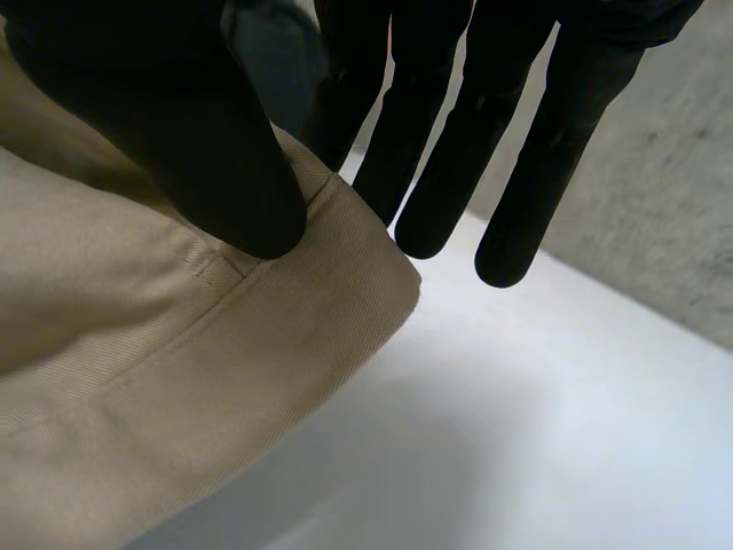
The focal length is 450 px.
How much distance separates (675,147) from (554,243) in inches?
5.77

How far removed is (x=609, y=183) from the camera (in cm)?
46.7

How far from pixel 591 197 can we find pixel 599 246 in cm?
5.4

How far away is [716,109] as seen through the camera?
39.9 centimetres

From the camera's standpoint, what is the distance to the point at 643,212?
45.1 cm

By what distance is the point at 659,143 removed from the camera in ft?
1.418

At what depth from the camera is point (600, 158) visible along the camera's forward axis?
0.469 meters

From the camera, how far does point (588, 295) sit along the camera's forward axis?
1.478ft

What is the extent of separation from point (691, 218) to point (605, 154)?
102 millimetres

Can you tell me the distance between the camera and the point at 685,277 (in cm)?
43.6

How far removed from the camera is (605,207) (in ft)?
1.553

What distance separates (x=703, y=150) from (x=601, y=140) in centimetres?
8.9

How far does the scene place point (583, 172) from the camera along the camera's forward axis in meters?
0.482

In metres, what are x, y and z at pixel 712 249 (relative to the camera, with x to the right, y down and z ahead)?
(0.328, -0.021, 0.418)

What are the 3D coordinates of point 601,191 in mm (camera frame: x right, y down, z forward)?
(253, -84, 473)

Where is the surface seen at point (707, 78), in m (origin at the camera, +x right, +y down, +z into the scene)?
(0.308, -0.172, 0.400)

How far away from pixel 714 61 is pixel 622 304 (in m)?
0.231
